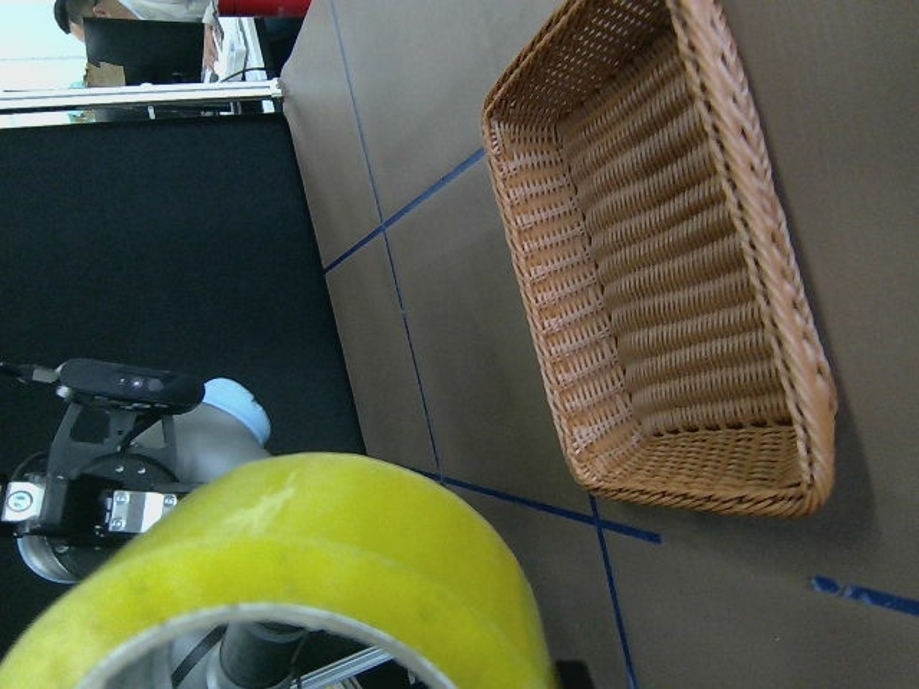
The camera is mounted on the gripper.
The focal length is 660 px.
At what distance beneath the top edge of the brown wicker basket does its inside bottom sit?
2.4 in
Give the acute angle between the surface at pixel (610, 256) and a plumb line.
88°
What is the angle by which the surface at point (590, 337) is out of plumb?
27°
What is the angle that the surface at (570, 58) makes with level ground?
69°
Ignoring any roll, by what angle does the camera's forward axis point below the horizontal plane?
25°
